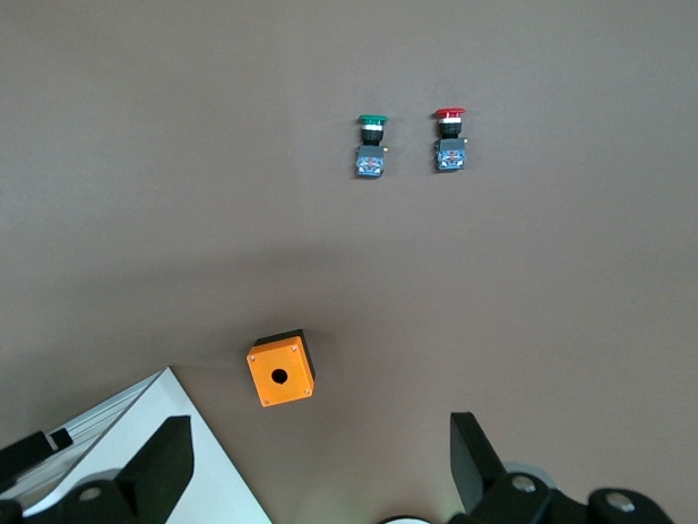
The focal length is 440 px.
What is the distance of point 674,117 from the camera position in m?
0.580

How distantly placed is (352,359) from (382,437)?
139 millimetres

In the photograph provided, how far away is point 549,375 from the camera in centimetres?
65.8

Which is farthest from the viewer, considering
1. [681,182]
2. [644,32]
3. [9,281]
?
[9,281]

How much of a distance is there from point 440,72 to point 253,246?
346mm

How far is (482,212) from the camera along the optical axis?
0.610 metres

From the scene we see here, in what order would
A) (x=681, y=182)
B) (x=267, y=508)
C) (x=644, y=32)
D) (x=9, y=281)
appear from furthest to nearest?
1. (x=267, y=508)
2. (x=9, y=281)
3. (x=681, y=182)
4. (x=644, y=32)

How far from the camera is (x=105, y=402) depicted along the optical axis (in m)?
0.662

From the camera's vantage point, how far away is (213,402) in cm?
67.3

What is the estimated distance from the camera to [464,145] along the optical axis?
571 millimetres

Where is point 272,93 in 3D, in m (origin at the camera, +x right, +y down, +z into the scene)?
(-0.103, -0.225, 0.583)

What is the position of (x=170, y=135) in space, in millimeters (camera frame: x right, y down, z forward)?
(-244, -173, 596)

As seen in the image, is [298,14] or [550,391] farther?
[550,391]

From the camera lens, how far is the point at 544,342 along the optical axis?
0.647 m

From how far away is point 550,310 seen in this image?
2.092 ft

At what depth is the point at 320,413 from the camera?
2.216 feet

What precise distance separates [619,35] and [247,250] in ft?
1.879

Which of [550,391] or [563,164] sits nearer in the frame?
[563,164]

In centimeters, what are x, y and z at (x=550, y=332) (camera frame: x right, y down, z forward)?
(29.8, 10.4, 64.4)

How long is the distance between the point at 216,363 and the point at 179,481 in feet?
1.806

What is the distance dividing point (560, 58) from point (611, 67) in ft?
0.226

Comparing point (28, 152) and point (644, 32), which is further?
point (28, 152)

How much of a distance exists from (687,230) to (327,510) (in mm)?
691
